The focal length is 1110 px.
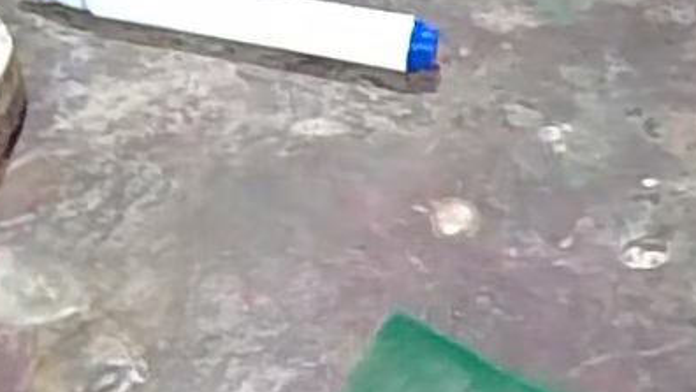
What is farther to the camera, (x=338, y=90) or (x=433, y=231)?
(x=338, y=90)

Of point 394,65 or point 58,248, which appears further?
point 394,65

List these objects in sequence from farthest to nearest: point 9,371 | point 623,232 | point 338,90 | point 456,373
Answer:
point 338,90
point 623,232
point 9,371
point 456,373

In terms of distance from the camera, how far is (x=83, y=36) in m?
0.360

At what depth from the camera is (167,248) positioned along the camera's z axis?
30.4cm

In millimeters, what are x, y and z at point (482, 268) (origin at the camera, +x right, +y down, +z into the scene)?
(37, 20, 301)

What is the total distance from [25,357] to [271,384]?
6.1cm

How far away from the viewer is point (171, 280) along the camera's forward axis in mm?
297

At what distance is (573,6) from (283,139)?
115 mm

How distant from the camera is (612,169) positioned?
324mm

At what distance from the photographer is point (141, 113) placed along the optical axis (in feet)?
1.109

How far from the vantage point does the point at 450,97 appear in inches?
13.55

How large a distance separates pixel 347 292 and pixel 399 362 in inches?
4.56

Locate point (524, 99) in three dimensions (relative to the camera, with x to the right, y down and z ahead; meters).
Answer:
(0.055, -0.030, 0.344)

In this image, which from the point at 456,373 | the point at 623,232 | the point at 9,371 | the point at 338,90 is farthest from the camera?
the point at 338,90

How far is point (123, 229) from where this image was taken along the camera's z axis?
1.010 ft

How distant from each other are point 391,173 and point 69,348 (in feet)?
0.334

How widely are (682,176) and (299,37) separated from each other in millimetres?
125

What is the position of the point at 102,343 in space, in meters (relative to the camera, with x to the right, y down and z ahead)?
(-0.061, 0.037, 0.283)

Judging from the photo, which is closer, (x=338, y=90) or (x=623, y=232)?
(x=623, y=232)

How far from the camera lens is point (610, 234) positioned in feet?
1.010

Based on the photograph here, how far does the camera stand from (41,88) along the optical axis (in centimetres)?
34.5

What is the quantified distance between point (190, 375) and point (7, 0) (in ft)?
0.532
